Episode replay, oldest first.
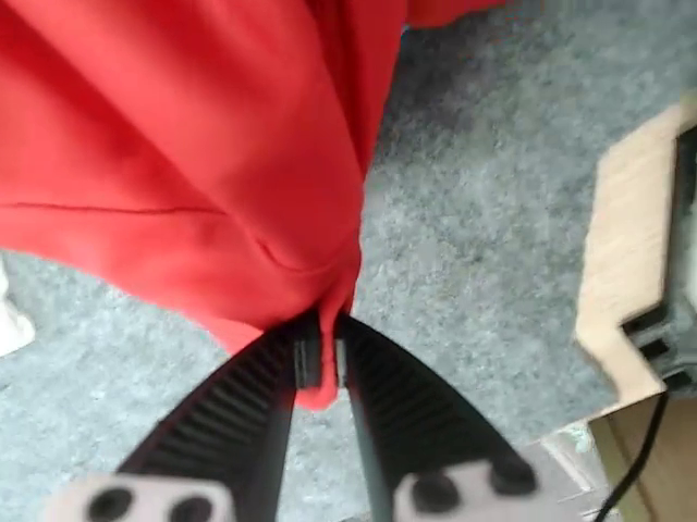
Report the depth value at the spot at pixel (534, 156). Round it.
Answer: 15 centimetres
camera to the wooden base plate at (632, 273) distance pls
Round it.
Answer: 16 centimetres
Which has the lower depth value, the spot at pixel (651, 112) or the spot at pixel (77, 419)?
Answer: the spot at pixel (651, 112)
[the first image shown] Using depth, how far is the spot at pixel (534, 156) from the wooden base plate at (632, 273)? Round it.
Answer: 5 centimetres
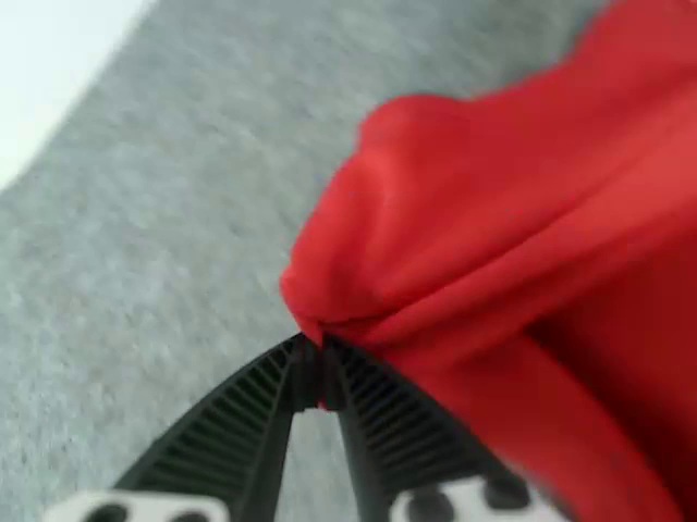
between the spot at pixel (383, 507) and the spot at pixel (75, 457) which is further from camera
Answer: the spot at pixel (75, 457)
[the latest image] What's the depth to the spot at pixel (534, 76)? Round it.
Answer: 16 centimetres
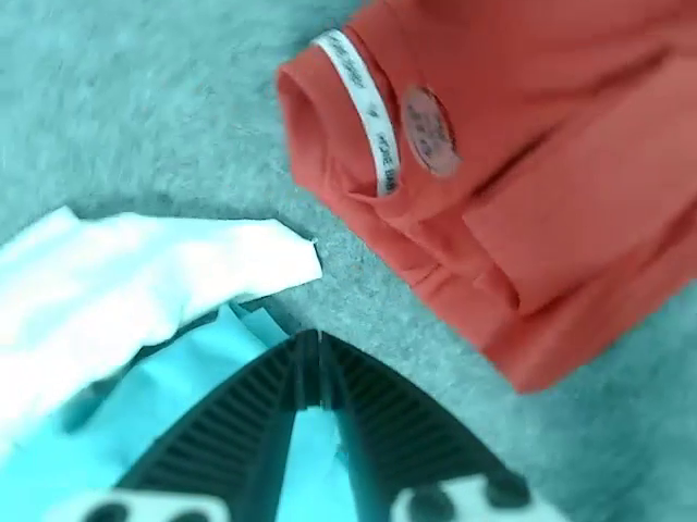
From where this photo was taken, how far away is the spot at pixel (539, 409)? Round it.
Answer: 23 centimetres
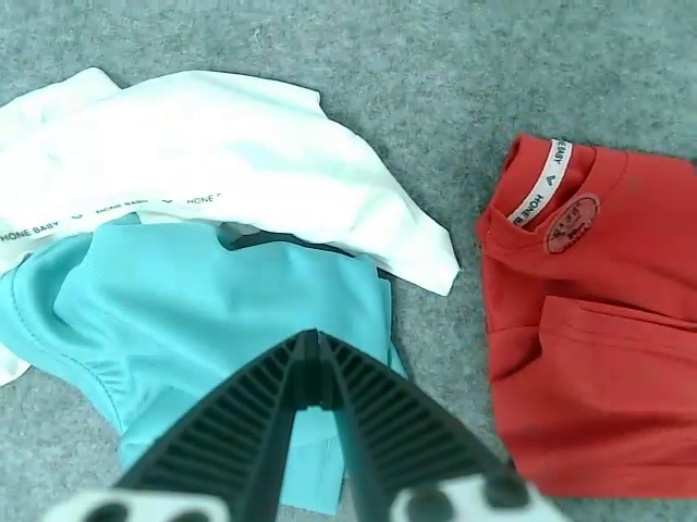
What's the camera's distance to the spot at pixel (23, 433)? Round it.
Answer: 28 centimetres
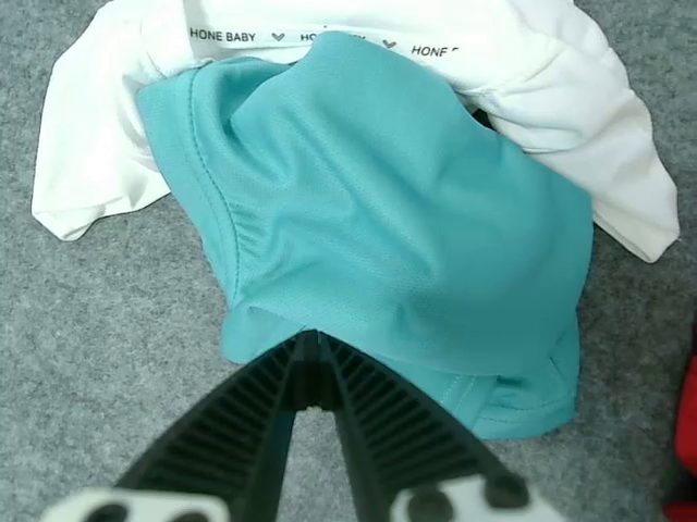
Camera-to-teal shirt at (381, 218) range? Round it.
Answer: 17 centimetres
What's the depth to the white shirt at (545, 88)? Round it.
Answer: 19 centimetres
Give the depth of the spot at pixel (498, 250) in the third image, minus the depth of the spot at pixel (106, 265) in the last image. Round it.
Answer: -4 centimetres
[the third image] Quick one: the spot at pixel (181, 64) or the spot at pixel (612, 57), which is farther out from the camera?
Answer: the spot at pixel (181, 64)
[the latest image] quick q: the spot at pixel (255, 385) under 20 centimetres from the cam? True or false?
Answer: true
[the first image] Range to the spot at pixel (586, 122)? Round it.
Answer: 14 centimetres
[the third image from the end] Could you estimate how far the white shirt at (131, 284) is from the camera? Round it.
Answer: 20 centimetres
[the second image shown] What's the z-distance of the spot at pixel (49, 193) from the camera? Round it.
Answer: 26 centimetres
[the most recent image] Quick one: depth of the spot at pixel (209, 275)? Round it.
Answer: 24 centimetres
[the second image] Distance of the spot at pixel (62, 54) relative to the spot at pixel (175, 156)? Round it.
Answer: 9 centimetres
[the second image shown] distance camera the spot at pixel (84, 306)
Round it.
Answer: 24 centimetres
